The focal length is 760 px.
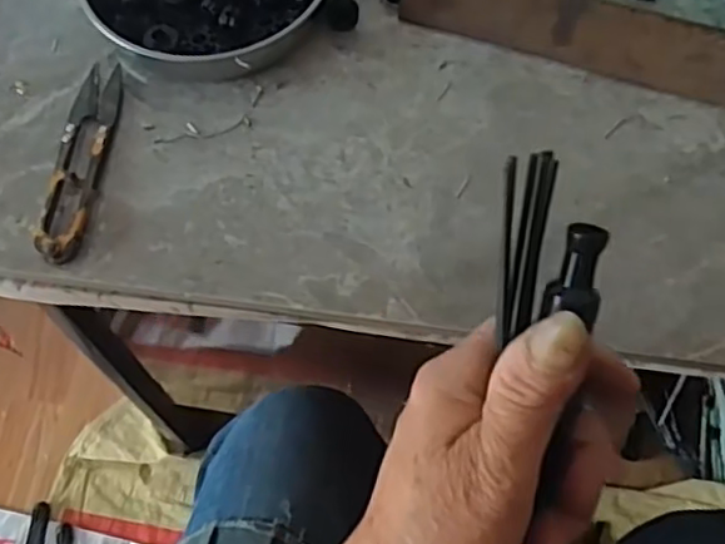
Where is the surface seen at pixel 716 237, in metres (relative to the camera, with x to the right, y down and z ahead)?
(0.169, -0.017, 0.373)

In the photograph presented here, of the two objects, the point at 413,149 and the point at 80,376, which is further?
the point at 80,376

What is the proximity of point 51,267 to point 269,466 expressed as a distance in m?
0.20

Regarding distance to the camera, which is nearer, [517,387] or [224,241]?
[517,387]

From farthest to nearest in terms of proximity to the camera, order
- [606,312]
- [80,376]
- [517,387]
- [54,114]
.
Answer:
[80,376] > [54,114] > [606,312] > [517,387]

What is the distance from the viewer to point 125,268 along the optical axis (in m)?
0.36

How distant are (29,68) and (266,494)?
0.959 ft

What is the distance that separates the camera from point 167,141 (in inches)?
15.40

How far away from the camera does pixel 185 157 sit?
0.39m

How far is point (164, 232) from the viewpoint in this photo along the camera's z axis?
369mm

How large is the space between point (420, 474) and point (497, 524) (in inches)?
1.11

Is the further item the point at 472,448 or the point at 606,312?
the point at 606,312

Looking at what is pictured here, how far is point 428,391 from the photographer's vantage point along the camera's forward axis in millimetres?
269

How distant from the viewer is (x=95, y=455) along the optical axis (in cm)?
106.5

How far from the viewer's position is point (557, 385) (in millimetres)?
247

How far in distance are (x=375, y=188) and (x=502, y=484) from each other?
17.8 cm

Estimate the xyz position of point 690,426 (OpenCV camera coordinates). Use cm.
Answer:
(45.6, 21.4, 110.4)

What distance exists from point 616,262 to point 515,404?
14.9 cm

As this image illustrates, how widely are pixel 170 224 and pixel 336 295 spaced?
9.0 cm

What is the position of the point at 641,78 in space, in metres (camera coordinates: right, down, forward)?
(0.148, -0.103, 0.406)

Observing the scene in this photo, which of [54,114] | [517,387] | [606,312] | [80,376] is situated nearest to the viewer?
[517,387]

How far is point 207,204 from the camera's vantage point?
0.37m

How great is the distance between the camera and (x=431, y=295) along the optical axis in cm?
35.9
